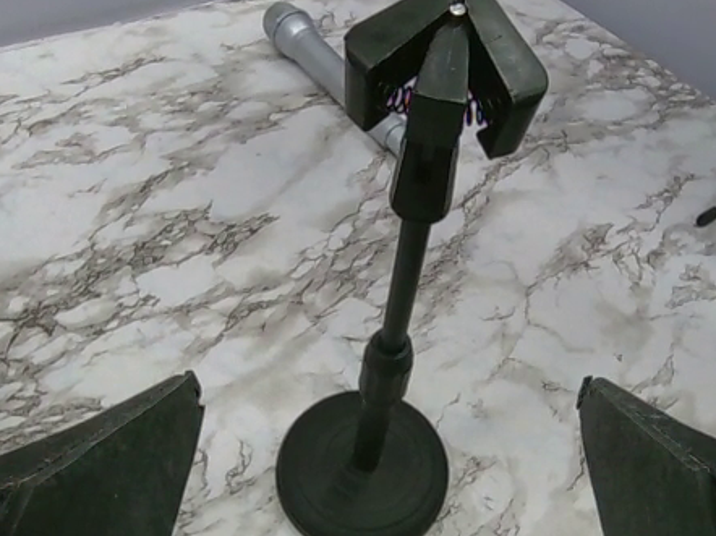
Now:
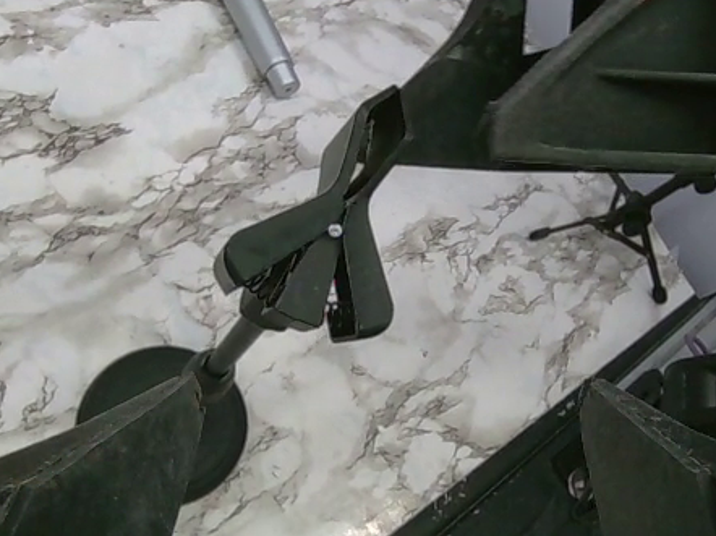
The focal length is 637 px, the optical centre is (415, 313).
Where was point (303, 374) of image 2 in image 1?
[492, 400]
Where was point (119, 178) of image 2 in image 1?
[276, 257]
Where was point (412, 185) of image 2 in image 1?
[555, 204]
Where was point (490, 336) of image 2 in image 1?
[687, 327]
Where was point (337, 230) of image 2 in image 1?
[460, 9]
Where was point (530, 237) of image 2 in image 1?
[698, 222]
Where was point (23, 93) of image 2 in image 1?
[186, 209]
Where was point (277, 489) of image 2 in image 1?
[496, 523]
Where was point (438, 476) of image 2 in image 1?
hidden
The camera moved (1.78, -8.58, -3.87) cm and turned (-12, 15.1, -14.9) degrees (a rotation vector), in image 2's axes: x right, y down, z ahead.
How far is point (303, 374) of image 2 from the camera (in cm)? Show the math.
In image 1: (492, 400)
Lens distortion: small
Without the rotation = (492, 400) rotated by (12, -15.1, 14.9) degrees = (317, 262)
Parallax in y = 262 - 374 = -112 px
Pixels from centre = 262 - 313 = -51 px
Depth = (focal length × move down - pixels from centre × move ahead) / parallax = (637 × (-8.58) - (-51) × (-3.87)) / (-112) = (-5465.46 - 197.37) / (-112) = -5662.83 / (-112) = 50.6 cm
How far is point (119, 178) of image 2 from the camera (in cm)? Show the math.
In image 1: (276, 257)
Lens distortion: small
Without the rotation = (276, 257) rotated by (12, -15.1, 14.9) degrees = (116, 42)
Parallax in y = 42 - 178 = -136 px
Pixels from centre = 42 - 313 = -271 px
Depth = (focal length × move down - pixels from centre × move ahead) / parallax = (637 × (-8.58) - (-271) × (-3.87)) / (-136) = (-5465.46 - 1048.77) / (-136) = -6514.23 / (-136) = 47.9 cm
